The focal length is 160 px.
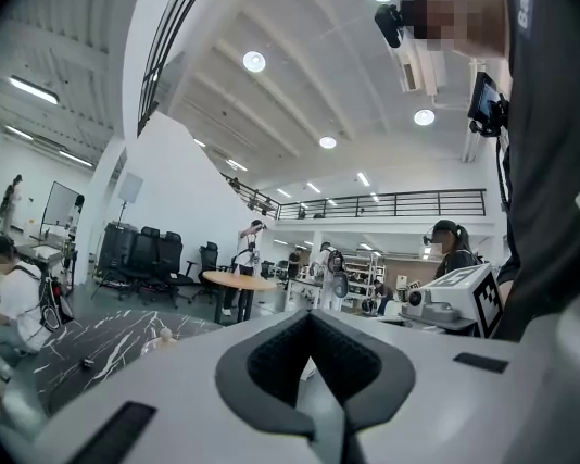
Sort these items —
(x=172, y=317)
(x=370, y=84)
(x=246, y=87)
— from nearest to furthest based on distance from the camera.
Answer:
(x=172, y=317) → (x=370, y=84) → (x=246, y=87)

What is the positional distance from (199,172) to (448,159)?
6.967 metres

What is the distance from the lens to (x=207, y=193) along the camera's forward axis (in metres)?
3.844

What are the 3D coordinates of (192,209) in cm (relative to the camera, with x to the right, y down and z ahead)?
(-228.5, -52.6, 358.5)

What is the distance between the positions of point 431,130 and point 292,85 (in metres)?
4.517

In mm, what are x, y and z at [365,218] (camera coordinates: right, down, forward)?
(2276, -397, 4614)

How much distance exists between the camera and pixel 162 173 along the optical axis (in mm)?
3074

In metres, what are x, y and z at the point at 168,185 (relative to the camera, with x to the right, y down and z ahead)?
(-2.713, -1.021, 3.192)

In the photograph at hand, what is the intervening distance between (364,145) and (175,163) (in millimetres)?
5814

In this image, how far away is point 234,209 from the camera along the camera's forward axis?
4.394m

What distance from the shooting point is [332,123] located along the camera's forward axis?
4.957 metres

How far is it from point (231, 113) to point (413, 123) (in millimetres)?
6242

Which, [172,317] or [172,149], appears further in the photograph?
[172,149]

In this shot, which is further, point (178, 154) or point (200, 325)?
point (178, 154)

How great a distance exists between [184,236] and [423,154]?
700.1 cm

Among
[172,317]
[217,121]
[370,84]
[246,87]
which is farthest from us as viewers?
[217,121]

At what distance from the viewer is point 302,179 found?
6.860 m

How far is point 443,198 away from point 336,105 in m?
4.232

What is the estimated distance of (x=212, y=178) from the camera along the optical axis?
3.907 meters

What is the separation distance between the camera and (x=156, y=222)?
303.9cm

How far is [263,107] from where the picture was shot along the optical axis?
4.875 meters

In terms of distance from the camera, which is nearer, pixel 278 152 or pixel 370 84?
pixel 370 84

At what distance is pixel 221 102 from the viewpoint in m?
4.789
